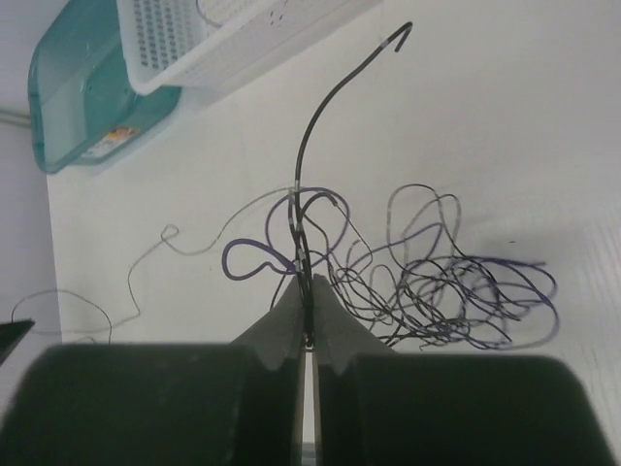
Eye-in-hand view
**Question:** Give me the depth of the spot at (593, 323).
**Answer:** Roughly 29.3 cm

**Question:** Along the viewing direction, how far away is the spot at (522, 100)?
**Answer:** Roughly 34.2 cm

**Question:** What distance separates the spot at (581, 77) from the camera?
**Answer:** Roughly 31.9 cm

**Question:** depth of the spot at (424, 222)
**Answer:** Roughly 37.2 cm

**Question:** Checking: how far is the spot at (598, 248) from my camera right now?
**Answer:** Roughly 29.6 cm

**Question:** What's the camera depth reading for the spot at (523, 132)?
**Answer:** Roughly 33.8 cm

